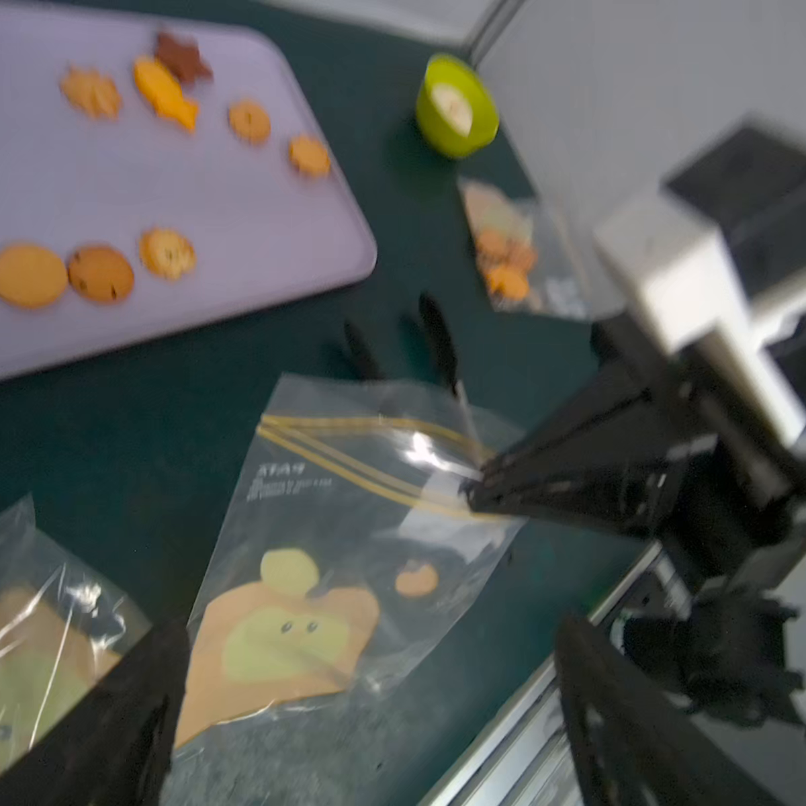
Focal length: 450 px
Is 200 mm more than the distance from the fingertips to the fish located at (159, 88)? no
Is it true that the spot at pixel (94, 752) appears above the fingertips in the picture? no
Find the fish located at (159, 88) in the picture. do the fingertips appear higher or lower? lower
